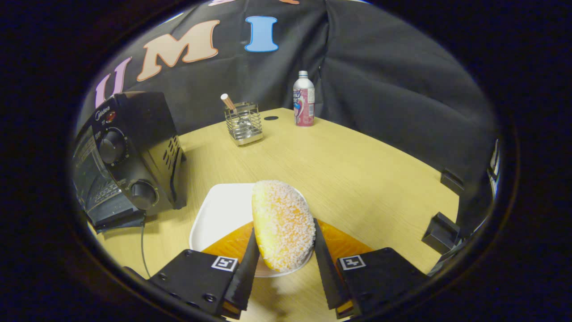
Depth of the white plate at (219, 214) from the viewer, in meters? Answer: about 0.161 meters
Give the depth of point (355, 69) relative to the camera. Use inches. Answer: about 20.9 inches
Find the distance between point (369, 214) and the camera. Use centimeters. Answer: about 15.8 centimeters
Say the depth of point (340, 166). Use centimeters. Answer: about 25.4 centimeters
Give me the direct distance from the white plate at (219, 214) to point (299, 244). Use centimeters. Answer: about 11.5 centimeters
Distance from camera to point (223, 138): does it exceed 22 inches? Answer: no
